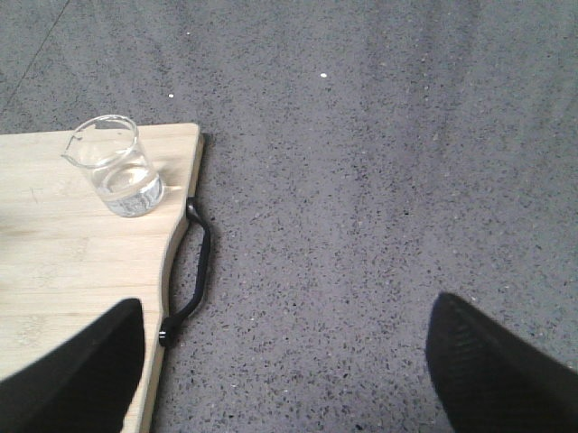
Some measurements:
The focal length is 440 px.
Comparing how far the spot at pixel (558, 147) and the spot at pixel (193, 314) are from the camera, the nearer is the spot at pixel (193, 314).
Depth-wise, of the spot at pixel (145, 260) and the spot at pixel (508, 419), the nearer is the spot at pixel (508, 419).
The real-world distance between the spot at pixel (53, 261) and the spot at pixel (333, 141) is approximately 236 mm.
